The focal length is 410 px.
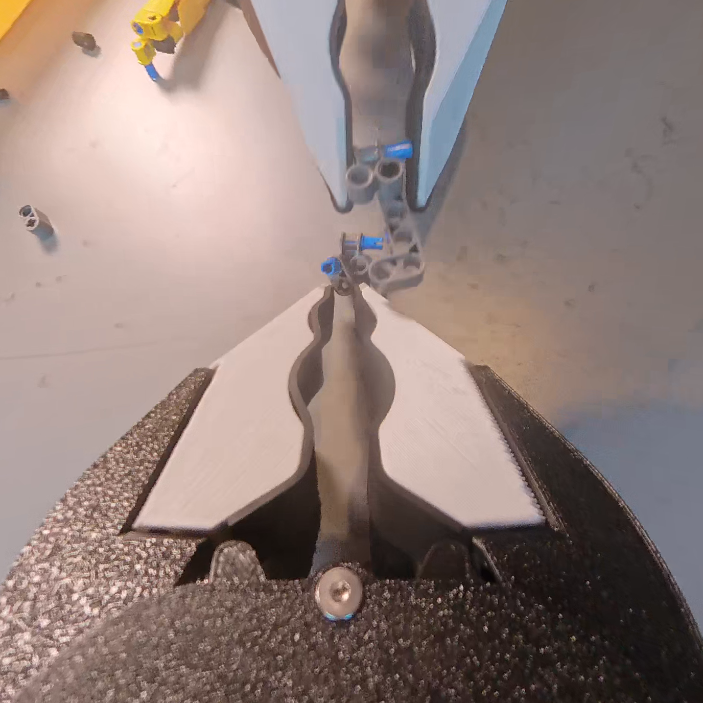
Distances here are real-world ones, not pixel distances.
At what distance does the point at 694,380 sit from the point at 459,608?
13.2cm

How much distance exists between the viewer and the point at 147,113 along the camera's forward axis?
7.81 inches

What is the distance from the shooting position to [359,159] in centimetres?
11.1

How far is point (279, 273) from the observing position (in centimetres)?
16.8

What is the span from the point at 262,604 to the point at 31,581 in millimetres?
34

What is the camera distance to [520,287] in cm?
15.2

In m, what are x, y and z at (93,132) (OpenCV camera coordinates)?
(-0.129, -0.111, 0.200)

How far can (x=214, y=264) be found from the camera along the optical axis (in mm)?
173

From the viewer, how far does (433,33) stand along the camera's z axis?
10.1cm

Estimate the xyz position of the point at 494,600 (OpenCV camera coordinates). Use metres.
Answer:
(0.018, 0.031, 0.053)

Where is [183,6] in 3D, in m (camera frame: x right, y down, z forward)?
(-0.082, -0.170, 0.193)

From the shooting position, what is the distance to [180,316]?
17.0 centimetres

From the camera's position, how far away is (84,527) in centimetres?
6.4

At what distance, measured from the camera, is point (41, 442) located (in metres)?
0.165

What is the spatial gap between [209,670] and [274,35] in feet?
0.418
